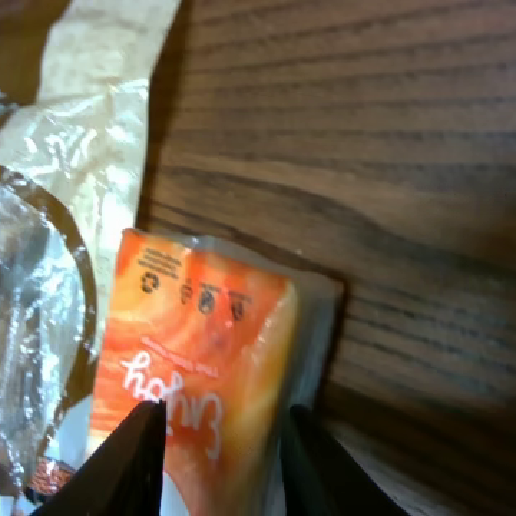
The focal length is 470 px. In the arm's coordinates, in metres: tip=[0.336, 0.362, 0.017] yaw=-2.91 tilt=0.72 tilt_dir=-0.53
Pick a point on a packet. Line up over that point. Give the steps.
Packet: pixel (220, 323)
Where the gripper would land: (226, 426)
Offset right in the image ≈ 0.000 m
Offset up in the image ≈ 0.021 m
Image right, in the arm's axes = (cos(yaw), sin(yaw)) = (cos(-2.91), sin(-2.91)) = (-0.973, -0.230)
Image up, in the arm's axes = (-sin(yaw), cos(yaw)) = (0.230, -0.973)
Move = offset right × image right + offset up × image up = 0.000 × (-0.973, -0.230) + 0.021 × (0.230, -0.973) = (0.005, -0.020) m
Target = tip + move = (0.336, 0.362) + (0.005, -0.020) = (0.341, 0.342) m
Length of the move = √(0.005² + (-0.020)²) = 0.021 m
Lined up already (within 0.02 m)? 0.021 ≥ 0.02, so no
